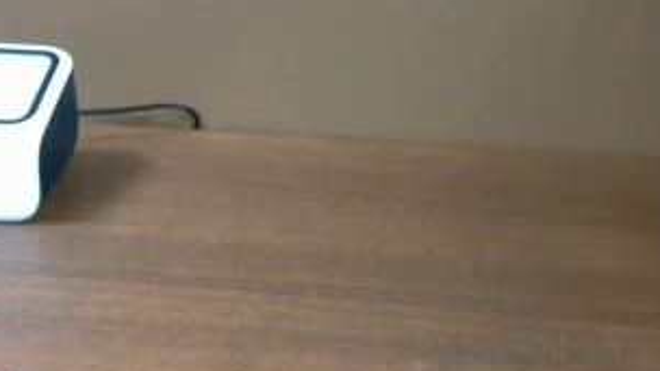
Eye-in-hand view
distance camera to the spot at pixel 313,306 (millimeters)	415
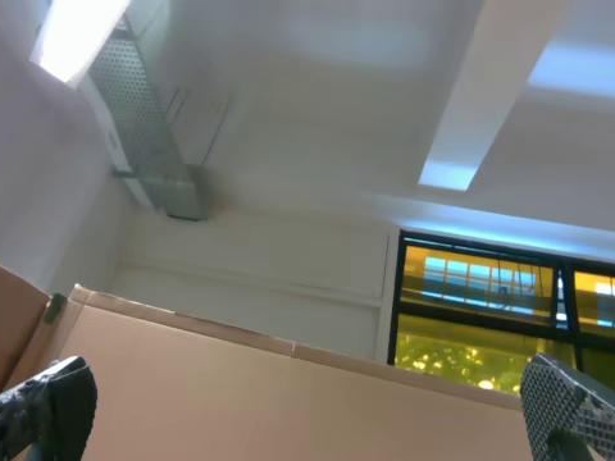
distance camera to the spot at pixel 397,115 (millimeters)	2479
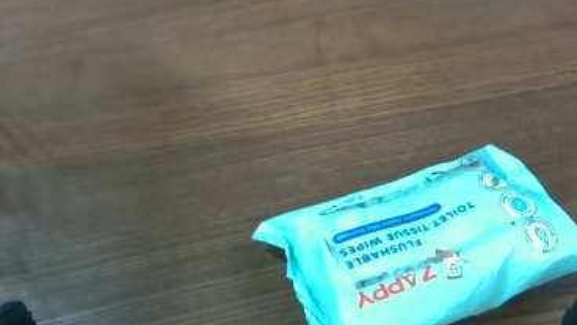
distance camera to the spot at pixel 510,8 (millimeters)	355
